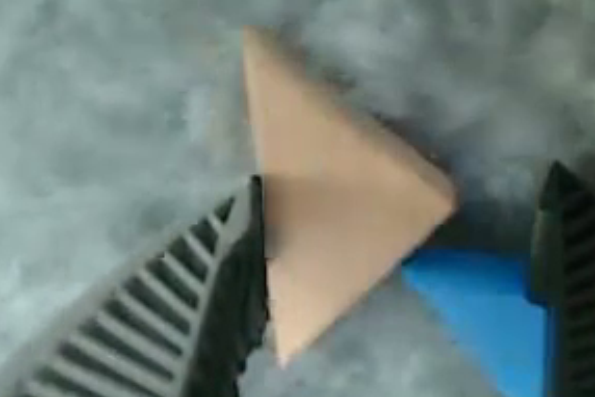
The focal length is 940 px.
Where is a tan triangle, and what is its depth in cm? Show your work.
Position in the image: (333, 206)
Edges: (267, 196), (443, 176)
Span in pixels = √((443 - 267)² + (196 - 176)²) = 177 px
True span ≈ 2.3 cm
Distance from the camera = focal length × true span / span in pixels = 940 × 2.3 / 177 = 12.2 cm
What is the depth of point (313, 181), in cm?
12.2
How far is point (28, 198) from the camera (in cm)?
13.1
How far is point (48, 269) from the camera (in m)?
0.134
